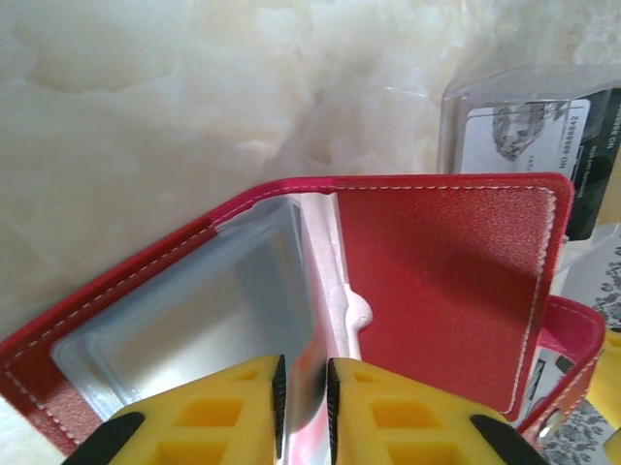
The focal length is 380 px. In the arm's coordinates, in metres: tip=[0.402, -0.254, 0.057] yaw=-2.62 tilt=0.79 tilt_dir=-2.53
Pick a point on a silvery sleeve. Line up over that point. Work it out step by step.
Silvery sleeve: pixel (184, 329)
Where the gripper would land: (237, 325)
Offset right in the image ~ -0.015 m
Offset up in the image ~ 0.005 m
Image right, in the arm's axes = (cos(yaw), sin(yaw)) = (cos(-2.62), sin(-2.62)) = (-0.867, -0.498)
Image up, in the arm's axes = (-sin(yaw), cos(yaw)) = (0.498, -0.867)
Move = offset right * image right + offset up * image up = -0.015 * (-0.867, -0.498) + 0.005 * (0.498, -0.867) = (0.015, 0.003) m
Target = tip + move = (0.402, -0.254) + (0.015, 0.003) = (0.417, -0.251) m
Distance to move = sqrt(0.015**2 + 0.003**2) = 0.015 m
Lined up before the move (within 0.02 m)? 0.015 < 0.02, so yes
